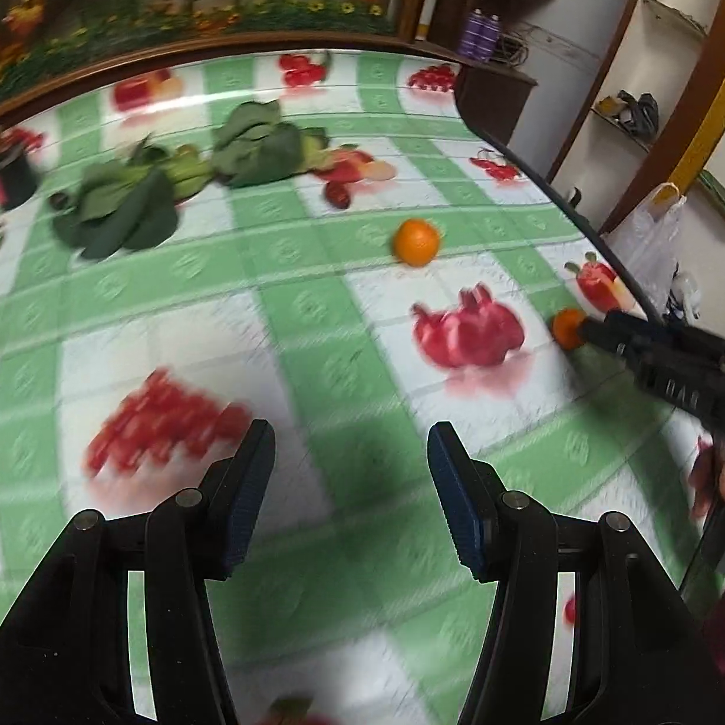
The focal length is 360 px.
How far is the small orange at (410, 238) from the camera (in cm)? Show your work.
Physical size ≈ 3.2 cm
Edge pixels: (396, 231), (436, 253)
Size in the image = √((436 − 396)² + (253 − 231)²) = 46 px
Depth = focal length × physical size / size in the image = 360 × 3.2 / 46 = 25.0 cm
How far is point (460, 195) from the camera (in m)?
0.330
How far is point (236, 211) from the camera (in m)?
0.264
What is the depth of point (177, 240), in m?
0.238
